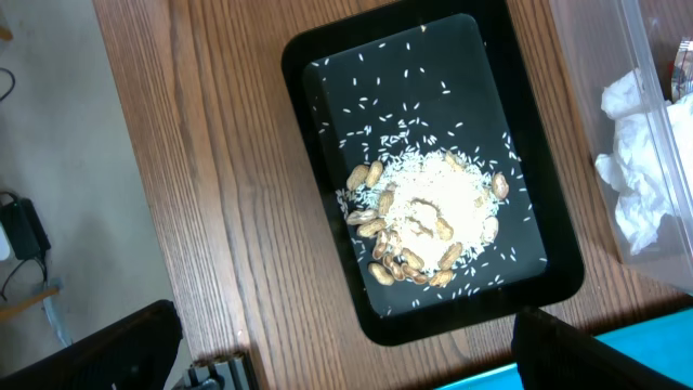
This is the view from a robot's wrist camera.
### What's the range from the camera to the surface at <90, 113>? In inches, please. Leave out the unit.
45.6

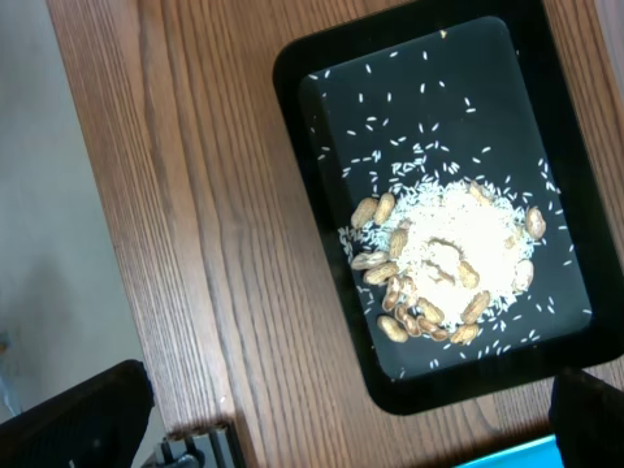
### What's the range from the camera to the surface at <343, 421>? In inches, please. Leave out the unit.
13.1

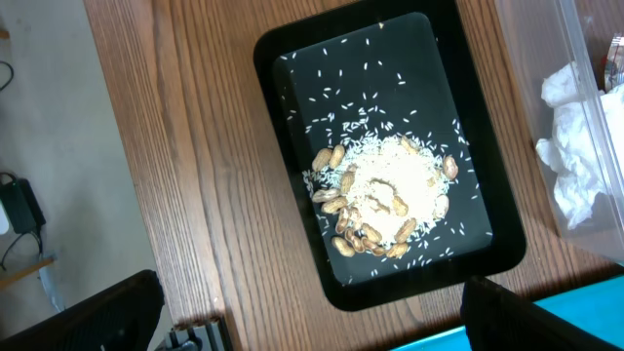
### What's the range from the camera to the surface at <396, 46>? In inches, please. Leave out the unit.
12.5

